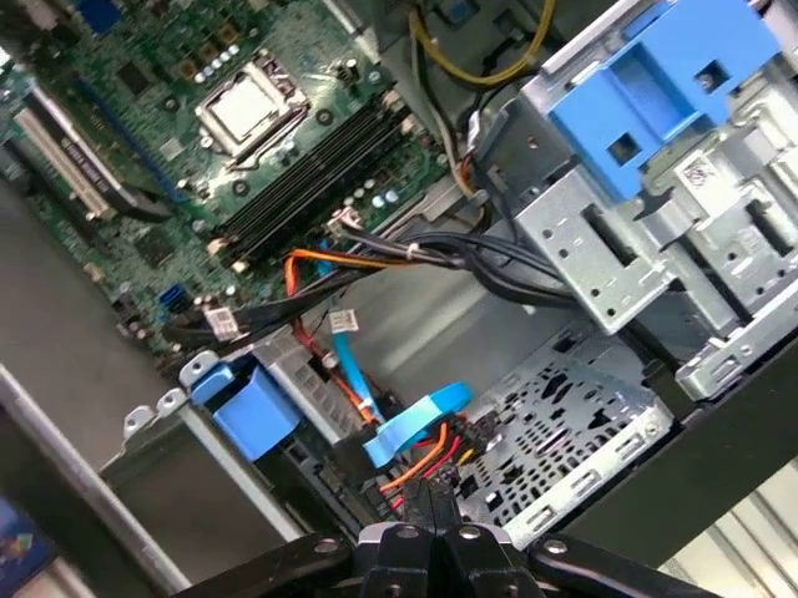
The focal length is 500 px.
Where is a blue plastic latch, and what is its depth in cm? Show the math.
Pixel: (668, 81)
Endpoints: (624, 33), (703, 130)
Apparent size = √((703 − 624)² + (130 − 33)²) = 125 px
Real size ≈ 4.8 cm
Distance = focal length × real size ÷ apparent size = 500 × 4.8 ÷ 125 = 19.2 cm
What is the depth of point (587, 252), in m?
0.193
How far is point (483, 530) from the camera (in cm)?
11.4
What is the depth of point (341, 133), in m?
0.328
